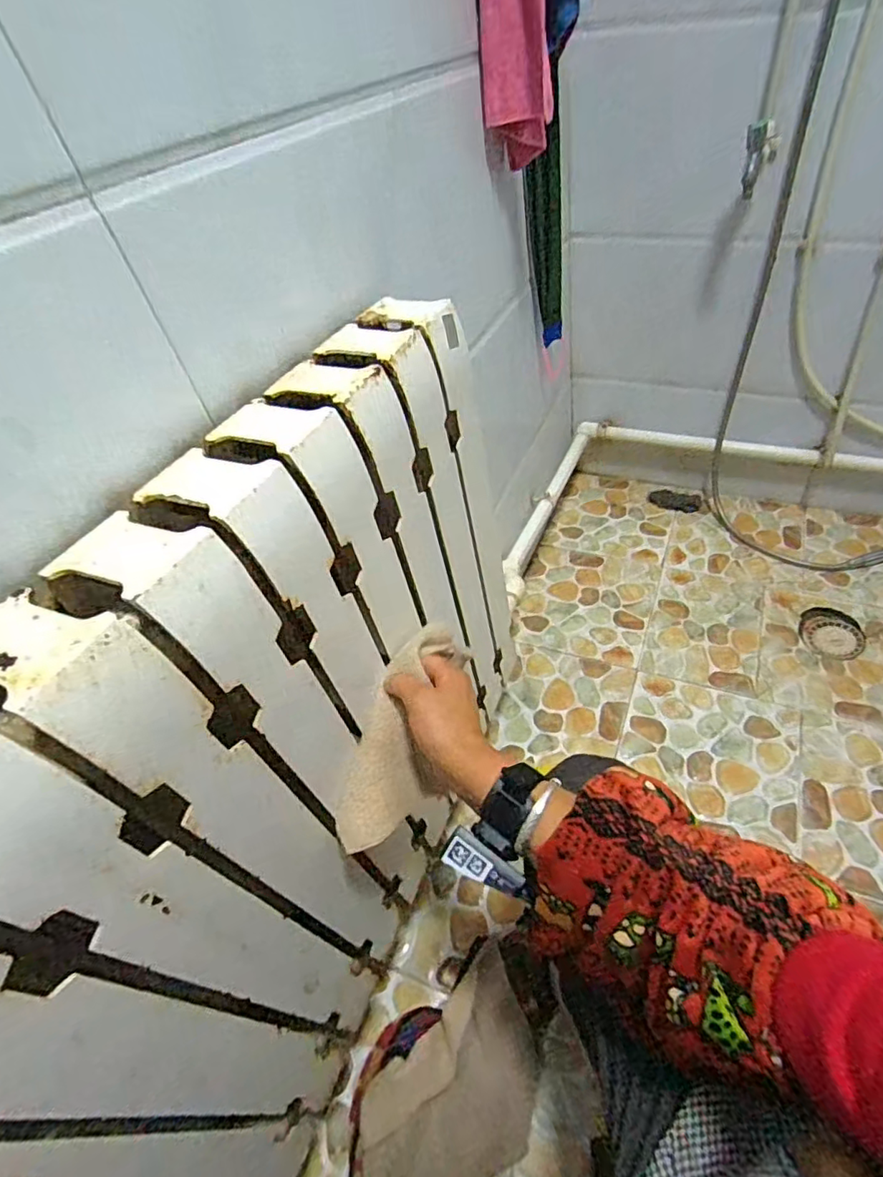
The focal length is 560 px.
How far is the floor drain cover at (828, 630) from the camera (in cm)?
116.1
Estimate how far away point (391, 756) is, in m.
0.51
